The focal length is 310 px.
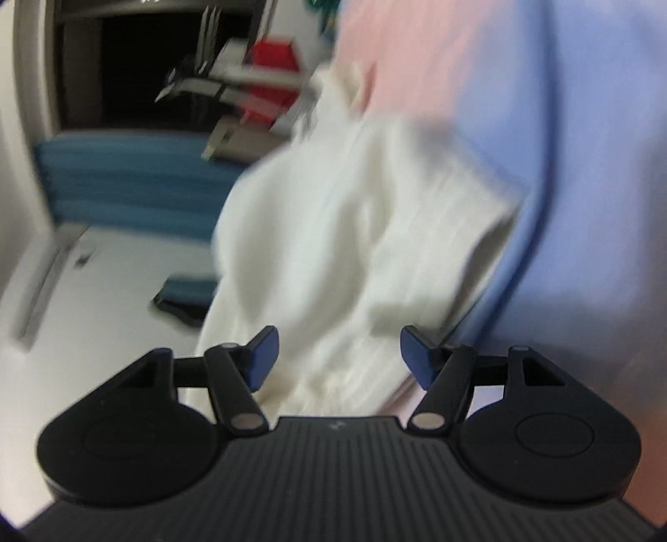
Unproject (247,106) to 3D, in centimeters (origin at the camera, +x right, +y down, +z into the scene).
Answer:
(-36.0, -59.9, 106.7)

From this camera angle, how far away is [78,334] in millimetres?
1451

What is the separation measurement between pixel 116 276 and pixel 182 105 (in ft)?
4.150

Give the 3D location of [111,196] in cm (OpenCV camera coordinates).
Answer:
(-165.6, -46.8, 177.6)

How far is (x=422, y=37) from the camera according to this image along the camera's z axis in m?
0.214

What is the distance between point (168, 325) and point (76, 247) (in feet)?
3.714

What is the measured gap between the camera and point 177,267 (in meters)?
1.976

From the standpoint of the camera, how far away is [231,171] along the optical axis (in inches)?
71.71

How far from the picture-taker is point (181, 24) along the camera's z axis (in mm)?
1255

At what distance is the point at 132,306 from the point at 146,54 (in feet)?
5.367

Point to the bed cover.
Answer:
(584,167)

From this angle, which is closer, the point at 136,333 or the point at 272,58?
the point at 272,58

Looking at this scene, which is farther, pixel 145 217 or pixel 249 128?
pixel 145 217

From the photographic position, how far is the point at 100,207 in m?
1.812

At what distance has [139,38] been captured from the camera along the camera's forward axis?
1.237 meters

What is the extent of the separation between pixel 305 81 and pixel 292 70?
0.637ft

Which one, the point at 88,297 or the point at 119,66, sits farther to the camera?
the point at 88,297

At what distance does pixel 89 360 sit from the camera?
1381mm
